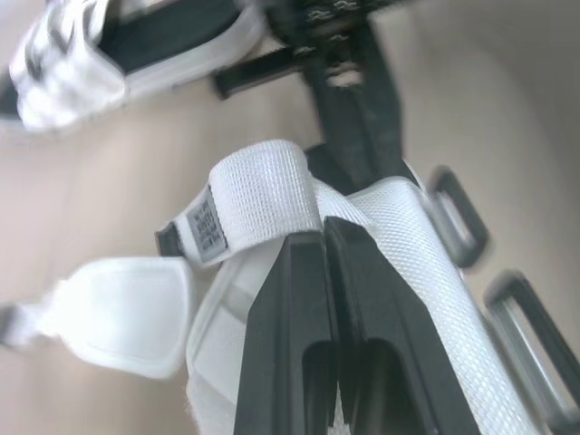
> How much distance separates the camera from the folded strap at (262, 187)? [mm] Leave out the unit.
100
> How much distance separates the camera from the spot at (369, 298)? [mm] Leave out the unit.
65
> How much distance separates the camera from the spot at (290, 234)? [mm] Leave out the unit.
87
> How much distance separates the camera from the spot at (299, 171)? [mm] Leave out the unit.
104
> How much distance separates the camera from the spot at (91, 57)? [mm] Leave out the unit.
254
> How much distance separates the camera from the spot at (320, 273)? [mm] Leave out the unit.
70
